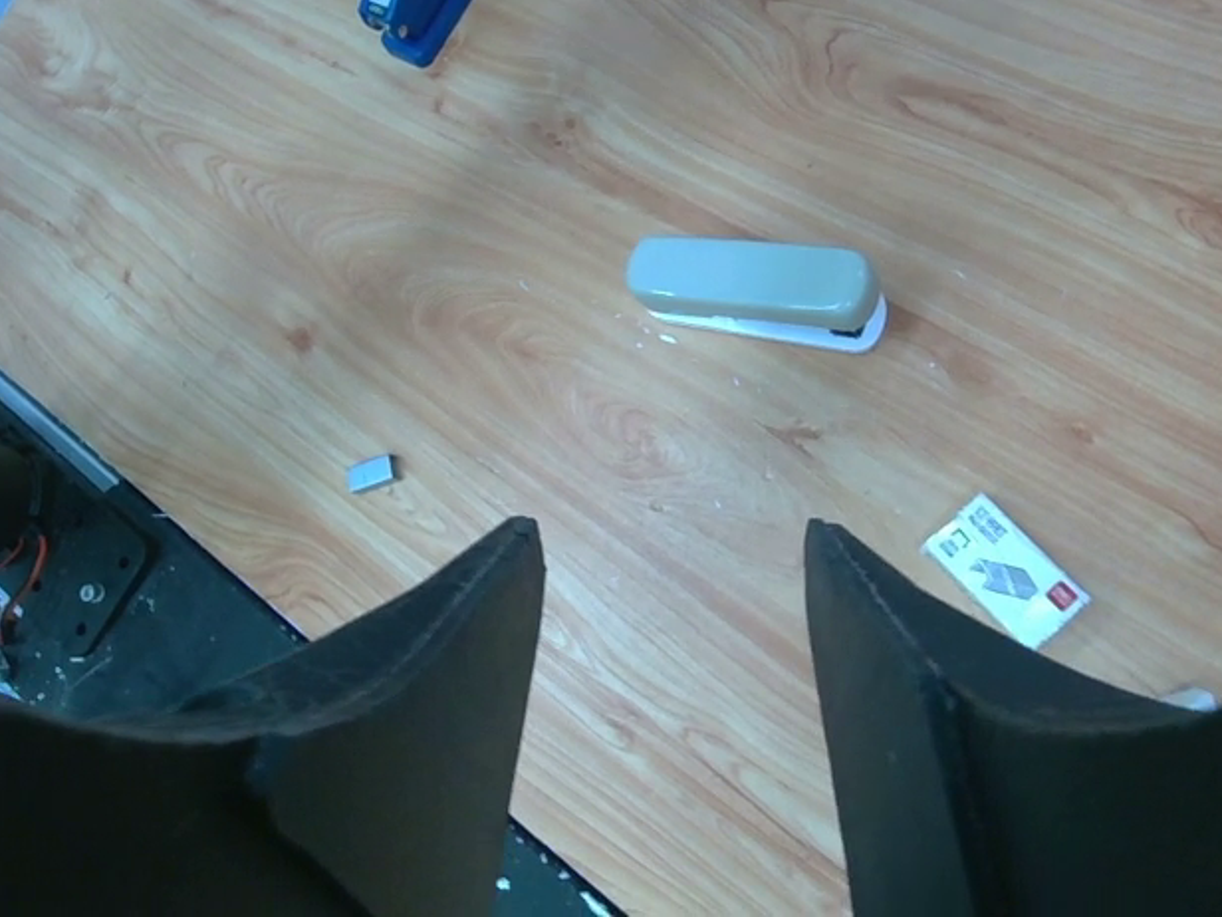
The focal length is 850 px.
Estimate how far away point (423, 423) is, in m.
0.412
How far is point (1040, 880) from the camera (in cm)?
5.6
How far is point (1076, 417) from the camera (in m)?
0.334
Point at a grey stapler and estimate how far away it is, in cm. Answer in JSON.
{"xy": [756, 292], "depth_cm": 32.9}
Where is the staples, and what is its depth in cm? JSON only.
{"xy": [371, 473], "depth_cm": 40.8}
